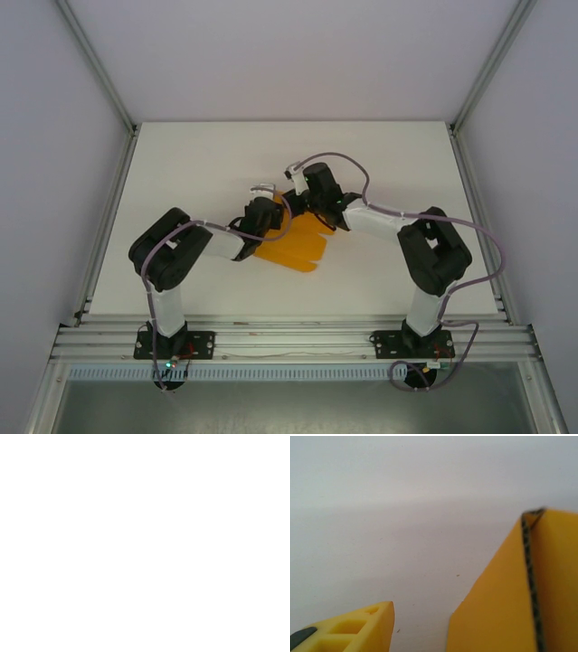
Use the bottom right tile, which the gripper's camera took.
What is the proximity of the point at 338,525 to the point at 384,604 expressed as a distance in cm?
10.6

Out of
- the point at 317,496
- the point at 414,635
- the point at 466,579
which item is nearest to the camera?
the point at 414,635

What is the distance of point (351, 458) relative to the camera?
216mm

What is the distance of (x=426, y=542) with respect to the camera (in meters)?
0.154

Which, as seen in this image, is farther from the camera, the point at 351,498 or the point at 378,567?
the point at 351,498

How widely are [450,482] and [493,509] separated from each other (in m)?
0.058

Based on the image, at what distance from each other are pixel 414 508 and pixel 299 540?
0.340 ft

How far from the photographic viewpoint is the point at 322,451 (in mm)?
220

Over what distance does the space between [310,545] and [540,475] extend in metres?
0.263

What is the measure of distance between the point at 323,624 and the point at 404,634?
0.059m

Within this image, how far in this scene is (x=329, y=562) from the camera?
138 millimetres

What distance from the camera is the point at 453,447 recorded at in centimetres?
24.4

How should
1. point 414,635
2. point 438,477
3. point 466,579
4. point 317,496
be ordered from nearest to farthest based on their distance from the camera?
point 414,635 → point 466,579 → point 317,496 → point 438,477

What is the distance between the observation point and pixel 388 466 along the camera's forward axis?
21.0 centimetres

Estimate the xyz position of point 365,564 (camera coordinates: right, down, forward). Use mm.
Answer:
(-52, 16, 139)

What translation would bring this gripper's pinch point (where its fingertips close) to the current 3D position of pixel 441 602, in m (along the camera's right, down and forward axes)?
(0.005, 0.007, 0.033)

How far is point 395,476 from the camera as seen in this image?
20.1 centimetres

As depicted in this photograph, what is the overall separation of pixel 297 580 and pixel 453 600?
11.6 centimetres

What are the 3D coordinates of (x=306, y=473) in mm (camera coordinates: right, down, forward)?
(-140, -79, 195)

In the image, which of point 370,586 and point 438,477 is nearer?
point 370,586

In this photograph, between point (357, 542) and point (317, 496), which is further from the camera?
point (317, 496)

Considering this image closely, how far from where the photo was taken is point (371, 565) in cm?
13.9

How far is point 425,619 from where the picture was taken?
0.119 metres

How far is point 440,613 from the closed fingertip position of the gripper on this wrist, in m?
0.032

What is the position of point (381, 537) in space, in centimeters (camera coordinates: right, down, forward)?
(-4.4, -0.5, 15.4)

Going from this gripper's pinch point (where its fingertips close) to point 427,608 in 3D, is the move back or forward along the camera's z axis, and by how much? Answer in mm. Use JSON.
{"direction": "forward", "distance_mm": 30}

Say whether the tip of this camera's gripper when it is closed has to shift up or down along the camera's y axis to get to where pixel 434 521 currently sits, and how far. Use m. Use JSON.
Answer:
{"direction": "up", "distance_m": 0.056}
